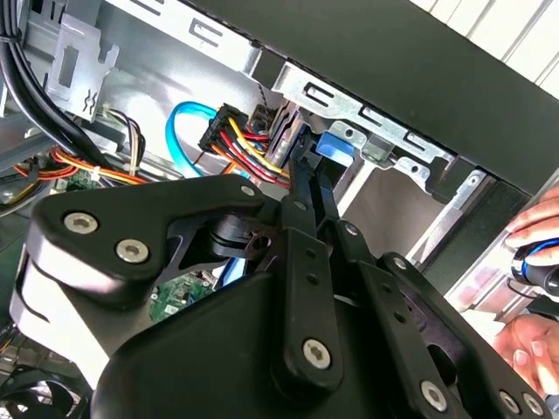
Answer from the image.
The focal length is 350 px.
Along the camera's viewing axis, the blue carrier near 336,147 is 15 centimeters out.
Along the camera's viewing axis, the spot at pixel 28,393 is 32 centimeters out.
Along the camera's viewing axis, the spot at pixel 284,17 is 12 centimeters out.
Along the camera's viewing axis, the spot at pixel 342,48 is 12 centimeters out.
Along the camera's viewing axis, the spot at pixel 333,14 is 12 centimeters out.
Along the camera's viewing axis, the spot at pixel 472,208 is 15 centimeters out.
